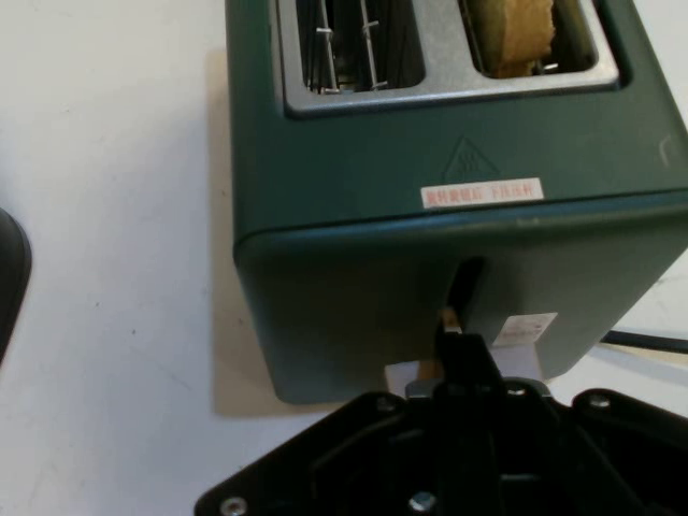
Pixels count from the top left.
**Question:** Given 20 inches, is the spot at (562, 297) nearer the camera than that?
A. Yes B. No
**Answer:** A. Yes

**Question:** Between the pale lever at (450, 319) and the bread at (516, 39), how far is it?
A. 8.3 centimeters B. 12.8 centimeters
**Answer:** A. 8.3 centimeters

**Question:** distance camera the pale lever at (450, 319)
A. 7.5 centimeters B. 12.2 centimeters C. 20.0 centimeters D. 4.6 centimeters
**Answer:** C. 20.0 centimeters

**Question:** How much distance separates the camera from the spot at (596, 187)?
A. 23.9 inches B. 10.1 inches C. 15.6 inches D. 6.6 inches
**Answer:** D. 6.6 inches

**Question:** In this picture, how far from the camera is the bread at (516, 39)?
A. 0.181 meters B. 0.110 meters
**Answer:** A. 0.181 meters

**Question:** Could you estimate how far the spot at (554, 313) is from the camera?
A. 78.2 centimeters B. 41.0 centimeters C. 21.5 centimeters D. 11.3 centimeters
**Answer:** C. 21.5 centimeters

